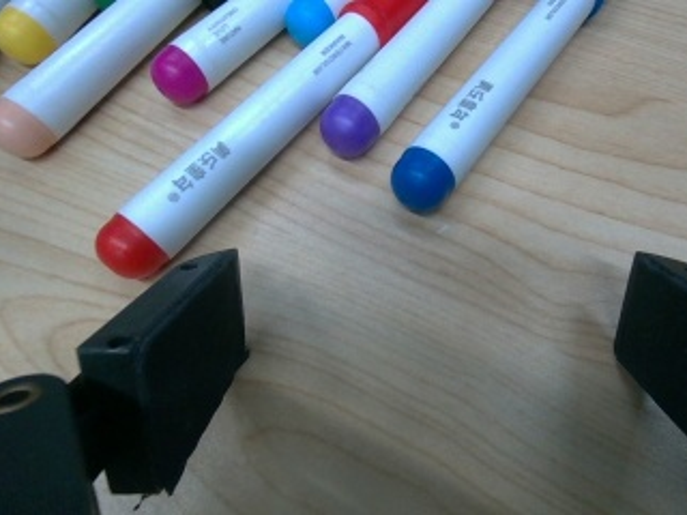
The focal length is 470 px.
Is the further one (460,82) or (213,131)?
(460,82)

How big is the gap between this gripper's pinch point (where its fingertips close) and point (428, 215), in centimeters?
1.7

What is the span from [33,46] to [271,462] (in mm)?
137

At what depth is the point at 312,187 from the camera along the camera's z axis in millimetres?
122

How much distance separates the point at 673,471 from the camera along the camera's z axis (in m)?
0.084

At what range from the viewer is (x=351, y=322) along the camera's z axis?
0.104 meters

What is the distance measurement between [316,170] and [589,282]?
0.073 m

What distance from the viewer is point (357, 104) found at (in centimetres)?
11.5

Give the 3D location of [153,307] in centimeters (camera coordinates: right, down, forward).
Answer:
(-2.7, 0.7, 7.0)

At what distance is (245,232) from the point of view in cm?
11.7

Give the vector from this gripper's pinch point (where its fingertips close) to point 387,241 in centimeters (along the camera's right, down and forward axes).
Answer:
(-0.8, -1.0, 0.1)

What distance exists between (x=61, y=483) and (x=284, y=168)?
91mm

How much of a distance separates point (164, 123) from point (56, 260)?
0.047 m

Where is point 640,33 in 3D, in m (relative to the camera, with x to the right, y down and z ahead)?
(0.094, -0.071, 0.139)

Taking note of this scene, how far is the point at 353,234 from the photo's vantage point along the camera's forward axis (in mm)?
114

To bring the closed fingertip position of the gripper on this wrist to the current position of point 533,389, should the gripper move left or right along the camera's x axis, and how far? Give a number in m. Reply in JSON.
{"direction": "right", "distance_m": 0.021}

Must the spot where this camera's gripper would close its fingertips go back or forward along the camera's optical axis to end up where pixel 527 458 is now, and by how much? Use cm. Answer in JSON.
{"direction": "back", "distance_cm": 2.3}

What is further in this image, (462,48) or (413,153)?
(462,48)

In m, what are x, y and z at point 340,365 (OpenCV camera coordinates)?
(0.000, 0.023, 0.100)

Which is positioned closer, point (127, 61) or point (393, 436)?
point (393, 436)

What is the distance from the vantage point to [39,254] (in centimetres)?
11.9

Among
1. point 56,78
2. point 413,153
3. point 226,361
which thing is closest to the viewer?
point 226,361

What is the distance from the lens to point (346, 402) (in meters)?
0.096

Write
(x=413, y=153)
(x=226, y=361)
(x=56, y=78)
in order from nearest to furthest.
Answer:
1. (x=226, y=361)
2. (x=413, y=153)
3. (x=56, y=78)

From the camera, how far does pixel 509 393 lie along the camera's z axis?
0.094m

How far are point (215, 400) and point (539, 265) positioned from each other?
76 mm

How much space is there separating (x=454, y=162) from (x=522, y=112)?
0.125 feet
